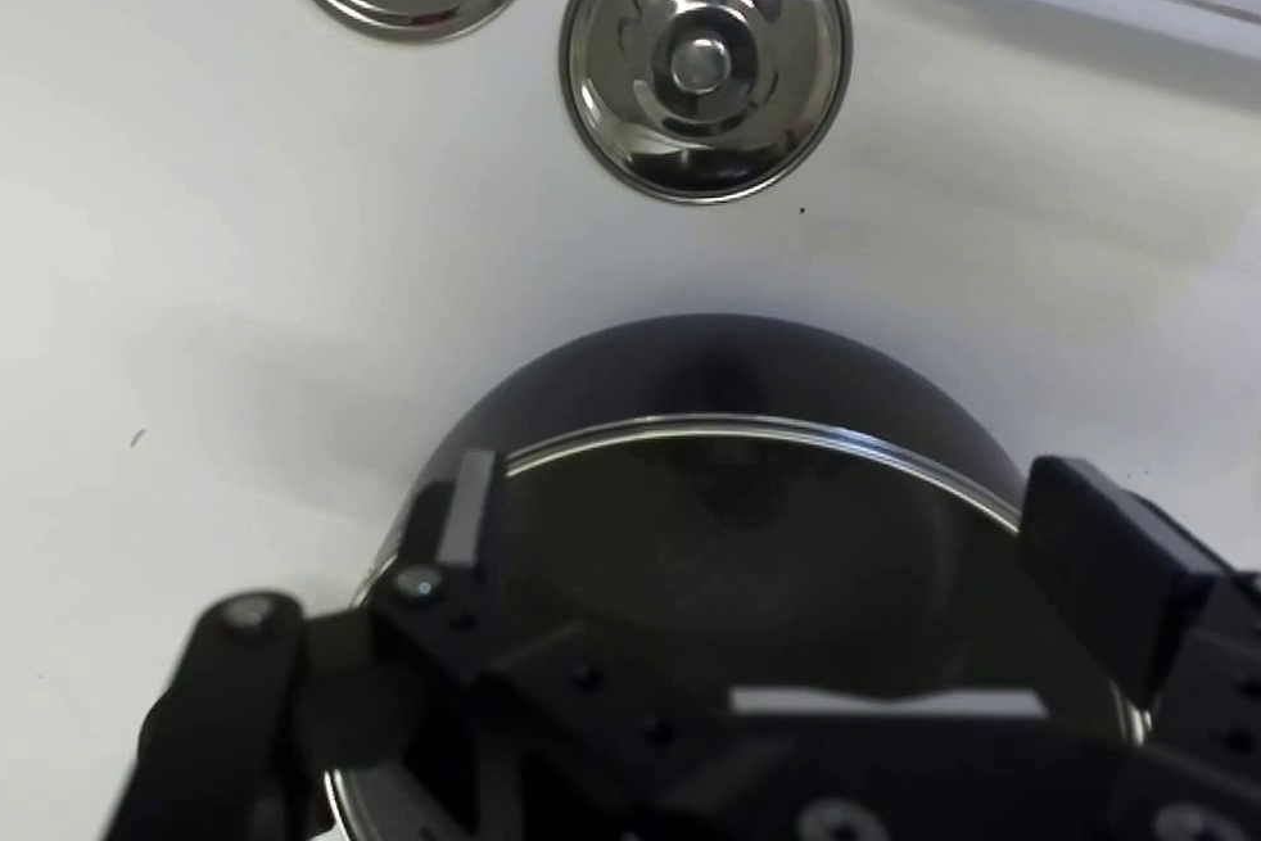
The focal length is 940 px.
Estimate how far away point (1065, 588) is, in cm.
14.8
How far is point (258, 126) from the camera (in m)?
0.342
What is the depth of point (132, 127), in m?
0.349
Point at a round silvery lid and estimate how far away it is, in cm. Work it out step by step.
Pixel: (705, 40)
Edges: (561, 59), (848, 59)
Span in the image = 848 - 561 = 287 px
Real span ~ 9.3 cm
Distance from the camera = focal length * real span / span in the image = 940 * 9.3 / 287 = 30.5 cm
